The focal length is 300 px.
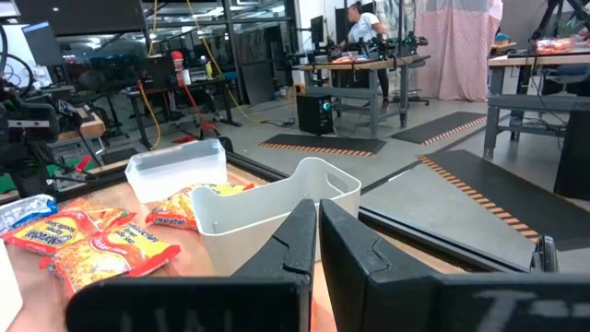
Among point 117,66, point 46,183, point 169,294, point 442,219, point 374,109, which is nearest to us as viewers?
point 169,294

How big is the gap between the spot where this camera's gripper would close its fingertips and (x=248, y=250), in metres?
0.223

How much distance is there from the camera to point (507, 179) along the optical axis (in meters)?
2.217

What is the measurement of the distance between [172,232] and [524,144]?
333.1 centimetres

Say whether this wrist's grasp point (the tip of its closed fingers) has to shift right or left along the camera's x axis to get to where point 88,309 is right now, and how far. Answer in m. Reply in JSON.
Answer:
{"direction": "left", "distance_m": 0.035}

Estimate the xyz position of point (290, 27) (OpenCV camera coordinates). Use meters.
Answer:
(-0.060, -2.578, 5.582)

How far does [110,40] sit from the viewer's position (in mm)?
4387

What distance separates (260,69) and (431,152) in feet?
12.037

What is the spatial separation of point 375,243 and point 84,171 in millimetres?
776

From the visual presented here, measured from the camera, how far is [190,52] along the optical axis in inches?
186.81

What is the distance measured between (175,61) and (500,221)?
4.003 m

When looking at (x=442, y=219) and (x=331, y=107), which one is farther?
(x=331, y=107)

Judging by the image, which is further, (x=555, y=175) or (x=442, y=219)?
(x=555, y=175)

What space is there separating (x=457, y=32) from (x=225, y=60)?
3.684 meters

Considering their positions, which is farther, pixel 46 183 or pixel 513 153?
pixel 513 153

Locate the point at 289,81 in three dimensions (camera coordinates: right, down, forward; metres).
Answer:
(-0.081, -1.639, 5.861)

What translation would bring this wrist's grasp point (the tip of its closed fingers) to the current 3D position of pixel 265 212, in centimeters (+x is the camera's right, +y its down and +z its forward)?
(-5.2, 5.0, 33.6)

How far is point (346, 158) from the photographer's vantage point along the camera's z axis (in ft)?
9.677

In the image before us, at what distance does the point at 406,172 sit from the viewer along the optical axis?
98.44 inches

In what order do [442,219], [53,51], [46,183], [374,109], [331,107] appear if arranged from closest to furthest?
[46,183], [442,219], [53,51], [374,109], [331,107]

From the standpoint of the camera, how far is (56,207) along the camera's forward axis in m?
0.584

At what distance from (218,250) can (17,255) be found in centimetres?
34.5

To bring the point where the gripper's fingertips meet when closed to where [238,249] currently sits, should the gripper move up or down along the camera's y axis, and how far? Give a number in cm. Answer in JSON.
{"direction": "down", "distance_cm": 6.7}

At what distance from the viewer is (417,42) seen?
3444 millimetres

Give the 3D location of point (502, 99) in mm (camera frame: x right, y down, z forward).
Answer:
(1704, -545, 2434)

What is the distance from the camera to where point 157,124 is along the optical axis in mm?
4566

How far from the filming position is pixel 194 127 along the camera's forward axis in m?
4.718
